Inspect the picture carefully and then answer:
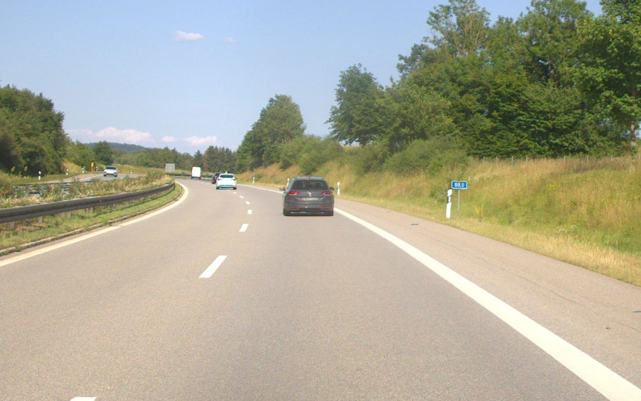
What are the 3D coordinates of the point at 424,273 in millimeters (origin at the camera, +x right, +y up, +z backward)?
(1640, -1135, -23889)

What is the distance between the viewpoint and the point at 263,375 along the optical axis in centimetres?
1175

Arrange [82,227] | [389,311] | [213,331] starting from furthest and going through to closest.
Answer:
[82,227]
[389,311]
[213,331]

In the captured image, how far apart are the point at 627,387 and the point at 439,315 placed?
5822mm

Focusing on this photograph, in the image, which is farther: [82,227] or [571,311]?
[82,227]

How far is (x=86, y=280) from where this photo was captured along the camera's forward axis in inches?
873

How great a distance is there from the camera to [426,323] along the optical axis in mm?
15858

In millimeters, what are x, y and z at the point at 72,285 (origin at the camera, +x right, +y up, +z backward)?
(-3476, -1184, -21420)

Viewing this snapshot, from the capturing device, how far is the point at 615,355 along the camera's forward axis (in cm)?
1306

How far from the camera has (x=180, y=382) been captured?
11.3 m

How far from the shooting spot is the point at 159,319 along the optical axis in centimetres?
1621

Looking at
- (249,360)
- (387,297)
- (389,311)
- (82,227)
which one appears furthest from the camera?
(82,227)

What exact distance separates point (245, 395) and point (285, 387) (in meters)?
0.38

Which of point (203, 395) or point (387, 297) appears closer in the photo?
point (203, 395)

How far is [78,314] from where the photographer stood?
1696 cm

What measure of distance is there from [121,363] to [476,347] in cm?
321

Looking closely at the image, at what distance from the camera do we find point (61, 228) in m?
37.5

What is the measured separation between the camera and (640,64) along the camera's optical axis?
58.2 meters

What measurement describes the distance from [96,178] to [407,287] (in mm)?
36362

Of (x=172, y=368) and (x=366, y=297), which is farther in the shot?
(x=366, y=297)

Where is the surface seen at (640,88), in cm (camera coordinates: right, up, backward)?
(1250, 433, -5913)

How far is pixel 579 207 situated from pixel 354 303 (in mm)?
33344

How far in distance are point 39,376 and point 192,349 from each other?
207 centimetres
